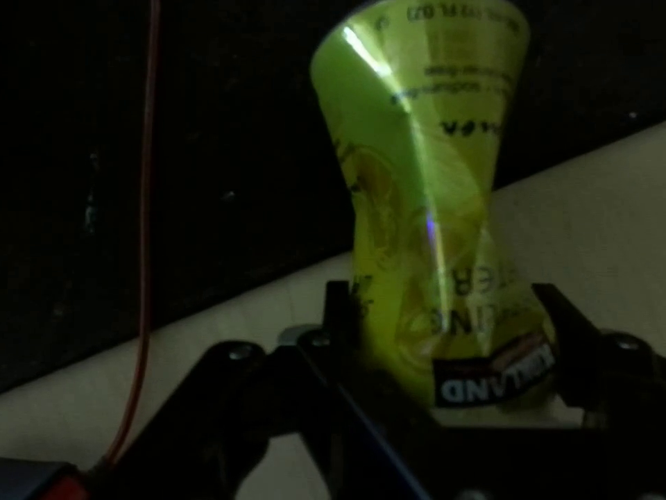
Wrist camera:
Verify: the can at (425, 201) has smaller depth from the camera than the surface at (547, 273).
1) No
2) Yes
2
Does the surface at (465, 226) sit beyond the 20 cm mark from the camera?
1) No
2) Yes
1
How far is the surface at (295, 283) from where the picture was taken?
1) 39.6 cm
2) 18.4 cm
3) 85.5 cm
2
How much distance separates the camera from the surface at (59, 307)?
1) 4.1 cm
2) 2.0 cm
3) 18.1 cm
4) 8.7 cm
3
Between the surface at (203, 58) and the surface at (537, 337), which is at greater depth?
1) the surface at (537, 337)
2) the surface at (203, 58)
2
